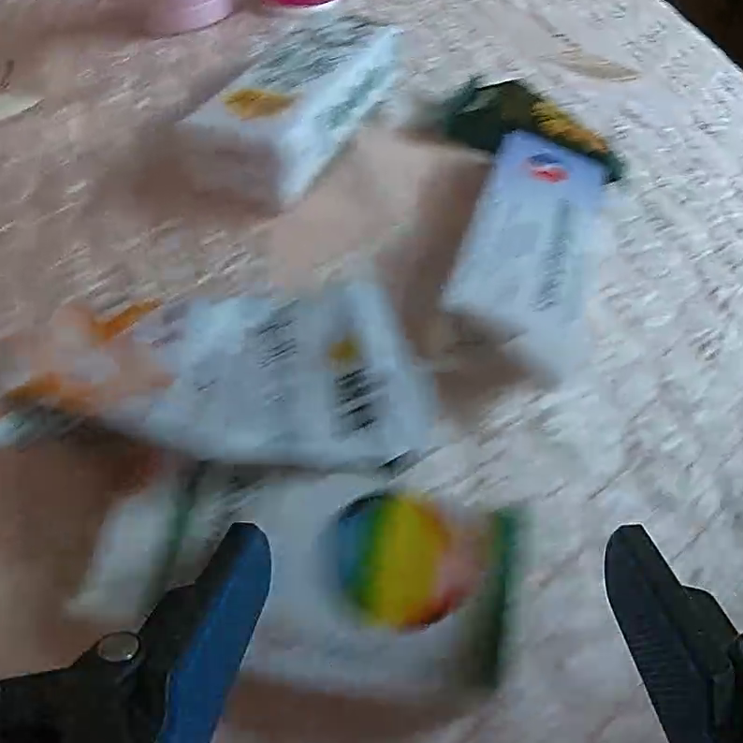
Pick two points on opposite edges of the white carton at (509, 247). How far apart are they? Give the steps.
True span ≈ 4.4 cm
Endpoints: (467, 232), (586, 277)
Apparent span = √((586 - 467)² + (277 - 232)²) = 127 px
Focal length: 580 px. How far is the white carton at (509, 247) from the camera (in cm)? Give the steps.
Distance from the camera = focal length × true span / apparent span = 580 × 4.4 / 127 = 20.1 cm
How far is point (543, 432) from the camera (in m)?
0.18
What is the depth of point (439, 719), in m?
0.13
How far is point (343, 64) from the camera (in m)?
0.21
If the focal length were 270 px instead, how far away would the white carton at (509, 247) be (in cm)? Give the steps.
Distance from the camera = focal length × true span / apparent span = 270 × 4.4 / 127 = 9.4 cm
